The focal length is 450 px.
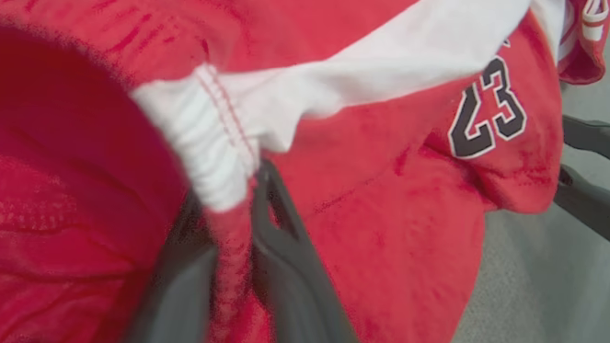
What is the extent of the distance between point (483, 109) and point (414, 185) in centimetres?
3.8

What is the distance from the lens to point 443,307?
155 mm

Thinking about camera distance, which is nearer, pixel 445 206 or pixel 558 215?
pixel 445 206

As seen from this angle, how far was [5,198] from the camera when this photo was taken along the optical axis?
0.327 feet

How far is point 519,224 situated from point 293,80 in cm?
18.2

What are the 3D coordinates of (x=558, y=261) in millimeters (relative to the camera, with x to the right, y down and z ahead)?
(132, 47, 262)

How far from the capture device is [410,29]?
0.459 ft

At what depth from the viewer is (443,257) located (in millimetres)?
161

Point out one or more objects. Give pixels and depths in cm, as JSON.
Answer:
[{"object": "garment", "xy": [371, 17], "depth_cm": 13.3}]

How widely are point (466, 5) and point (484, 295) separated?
12.4 cm

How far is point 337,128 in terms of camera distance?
118mm

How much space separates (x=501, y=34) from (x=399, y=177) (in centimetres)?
5.9

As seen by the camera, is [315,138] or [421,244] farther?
[421,244]

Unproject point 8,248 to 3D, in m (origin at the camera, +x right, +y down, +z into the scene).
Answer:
(-0.072, 0.019, 0.100)

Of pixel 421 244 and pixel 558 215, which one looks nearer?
pixel 421 244

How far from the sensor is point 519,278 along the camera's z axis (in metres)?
0.23

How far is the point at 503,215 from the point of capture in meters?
0.24

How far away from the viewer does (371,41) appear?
0.422 ft
